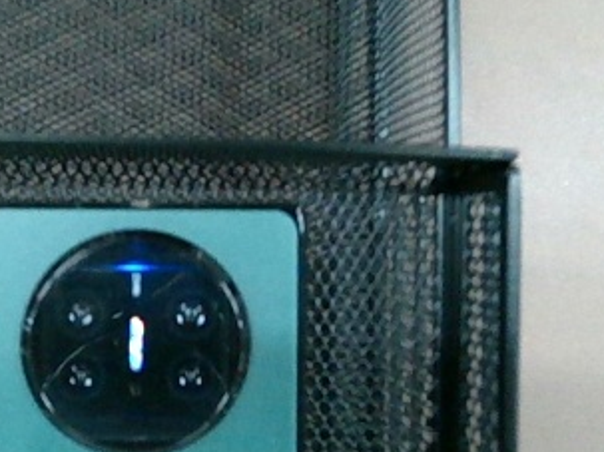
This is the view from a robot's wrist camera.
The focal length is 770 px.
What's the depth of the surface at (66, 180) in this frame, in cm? About 16.3 cm.
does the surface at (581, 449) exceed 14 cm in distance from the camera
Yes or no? yes
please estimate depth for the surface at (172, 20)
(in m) It's roughly 0.296 m from the lens.
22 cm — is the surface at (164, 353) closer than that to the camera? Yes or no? yes
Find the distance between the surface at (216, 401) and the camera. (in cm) Somewhere near 15.7 cm.
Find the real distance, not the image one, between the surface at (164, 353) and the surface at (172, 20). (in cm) ~17.8 cm
